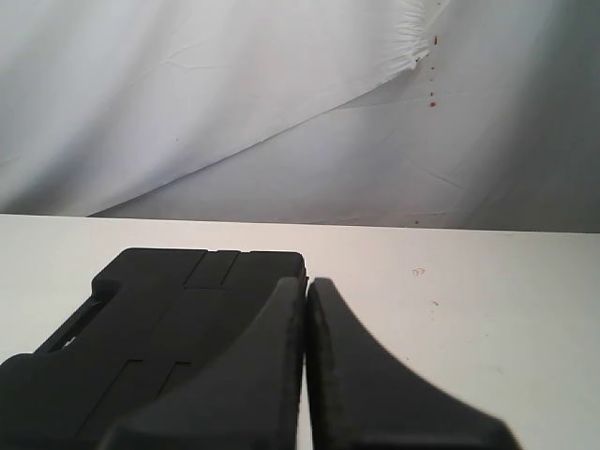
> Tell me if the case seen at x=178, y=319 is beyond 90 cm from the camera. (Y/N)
N
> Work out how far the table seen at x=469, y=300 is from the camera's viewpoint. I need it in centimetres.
52.1 cm or so.
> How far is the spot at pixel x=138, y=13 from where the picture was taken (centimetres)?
Estimated at 85.0 cm.
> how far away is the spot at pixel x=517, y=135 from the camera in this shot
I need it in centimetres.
Roughly 88.3 cm from the viewpoint.
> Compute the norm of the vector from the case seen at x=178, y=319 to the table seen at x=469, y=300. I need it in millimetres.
Somewhere around 317 mm.
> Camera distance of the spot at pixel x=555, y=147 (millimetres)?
About 887 mm from the camera.
